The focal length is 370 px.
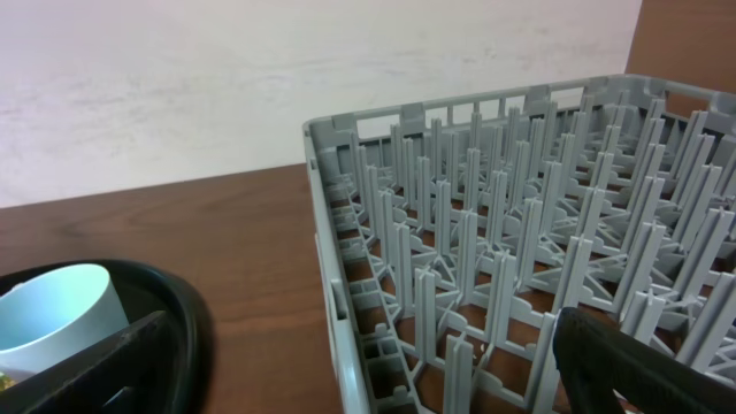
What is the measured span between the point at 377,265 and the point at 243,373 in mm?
146

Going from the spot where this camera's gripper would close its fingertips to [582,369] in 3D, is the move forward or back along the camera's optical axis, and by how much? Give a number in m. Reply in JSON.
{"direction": "back", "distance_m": 0.019}

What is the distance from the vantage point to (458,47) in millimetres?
561

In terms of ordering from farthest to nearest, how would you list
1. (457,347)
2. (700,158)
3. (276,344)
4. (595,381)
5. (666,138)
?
(666,138) > (700,158) > (276,344) > (457,347) > (595,381)

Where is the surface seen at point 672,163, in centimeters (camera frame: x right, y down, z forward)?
(36.3, -4.9, 43.6)

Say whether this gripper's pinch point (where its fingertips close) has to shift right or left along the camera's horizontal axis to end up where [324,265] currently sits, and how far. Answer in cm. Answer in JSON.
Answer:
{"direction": "left", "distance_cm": 2.4}

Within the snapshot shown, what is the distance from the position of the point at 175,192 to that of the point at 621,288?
565mm

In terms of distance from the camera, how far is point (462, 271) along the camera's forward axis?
0.30 m

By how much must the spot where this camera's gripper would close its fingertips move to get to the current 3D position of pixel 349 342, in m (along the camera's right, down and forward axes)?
(-0.007, 0.030, 0.081)

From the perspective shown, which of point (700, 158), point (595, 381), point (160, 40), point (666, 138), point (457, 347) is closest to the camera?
point (595, 381)

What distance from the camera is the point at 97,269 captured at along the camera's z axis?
26.0 centimetres

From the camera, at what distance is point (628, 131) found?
20.04 inches

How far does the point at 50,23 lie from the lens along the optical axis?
471mm

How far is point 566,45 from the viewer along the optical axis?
0.58m

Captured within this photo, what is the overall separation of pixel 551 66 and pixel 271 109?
447 mm

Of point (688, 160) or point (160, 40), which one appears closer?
point (688, 160)

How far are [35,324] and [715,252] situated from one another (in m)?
0.47

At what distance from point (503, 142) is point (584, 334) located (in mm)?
468

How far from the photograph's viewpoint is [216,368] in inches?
11.38

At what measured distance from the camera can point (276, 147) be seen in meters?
0.59

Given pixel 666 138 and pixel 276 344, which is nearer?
pixel 276 344

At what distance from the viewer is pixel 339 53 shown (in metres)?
0.54

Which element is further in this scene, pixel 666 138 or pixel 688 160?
pixel 666 138

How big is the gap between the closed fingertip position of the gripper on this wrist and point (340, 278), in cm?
12.5

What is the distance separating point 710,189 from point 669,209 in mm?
60

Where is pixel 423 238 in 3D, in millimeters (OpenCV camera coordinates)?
(63, 35, 397)

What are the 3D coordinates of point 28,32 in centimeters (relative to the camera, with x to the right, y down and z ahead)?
(-42.9, -22.0, 47.3)
